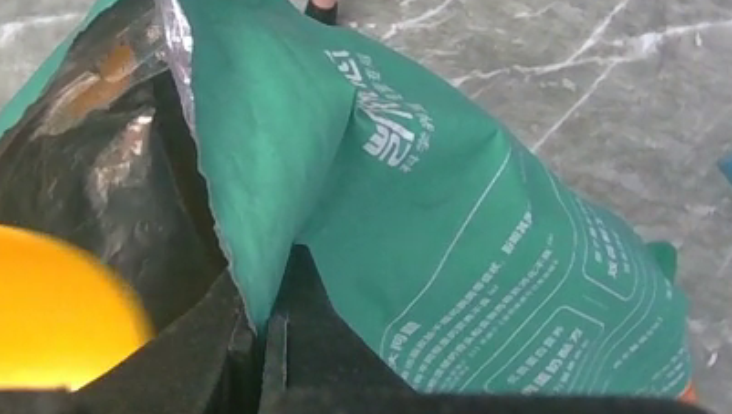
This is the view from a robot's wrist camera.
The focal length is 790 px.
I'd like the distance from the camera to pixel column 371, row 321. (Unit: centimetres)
Its depth is about 17.3 centimetres.
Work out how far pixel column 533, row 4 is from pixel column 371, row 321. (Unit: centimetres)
Around 35.5 centimetres.
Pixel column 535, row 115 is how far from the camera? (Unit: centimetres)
Somewhere near 47.4 centimetres.
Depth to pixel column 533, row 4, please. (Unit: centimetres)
48.0 centimetres or so.
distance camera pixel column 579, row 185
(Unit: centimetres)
Estimated at 47.2 centimetres.
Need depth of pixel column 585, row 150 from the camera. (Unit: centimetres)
I'd estimate 47.4 centimetres.
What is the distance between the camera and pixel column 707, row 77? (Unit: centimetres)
The depth is 48.4 centimetres.
